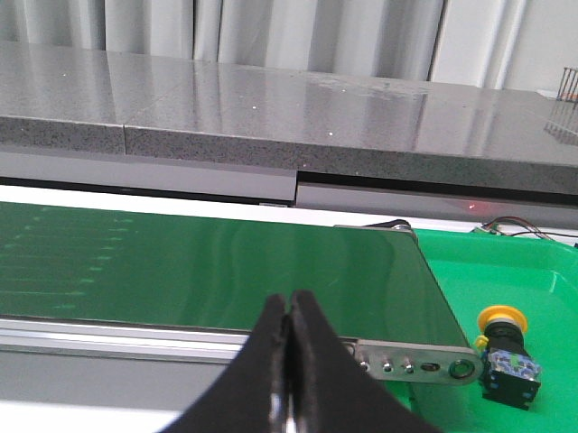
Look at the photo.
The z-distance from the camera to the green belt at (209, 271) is 33.5 cm.
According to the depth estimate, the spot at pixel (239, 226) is 39.8 cm from the camera.
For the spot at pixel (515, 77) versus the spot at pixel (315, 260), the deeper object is the spot at pixel (515, 77).
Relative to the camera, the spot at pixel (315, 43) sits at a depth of 107.2 cm.
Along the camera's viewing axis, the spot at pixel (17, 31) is 109.1 cm out.
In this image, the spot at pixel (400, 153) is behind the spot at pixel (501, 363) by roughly 22.9 cm.
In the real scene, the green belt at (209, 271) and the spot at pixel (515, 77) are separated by 106.1 cm, point to point.
